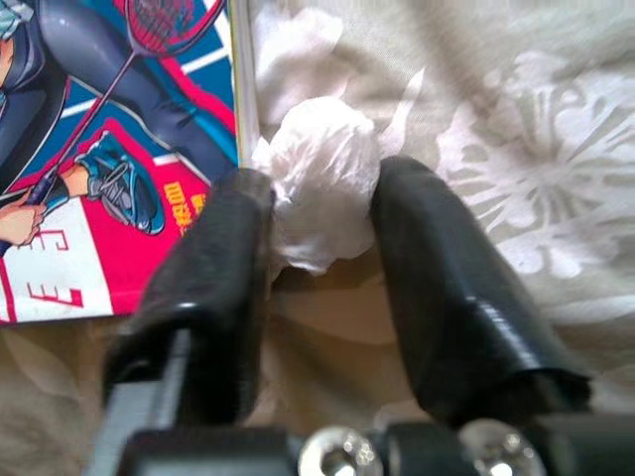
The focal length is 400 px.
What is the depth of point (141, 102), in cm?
10.9
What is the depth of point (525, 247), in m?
0.092
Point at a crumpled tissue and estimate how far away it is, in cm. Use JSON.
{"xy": [321, 178], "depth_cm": 9.0}
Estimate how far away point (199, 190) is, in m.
0.107
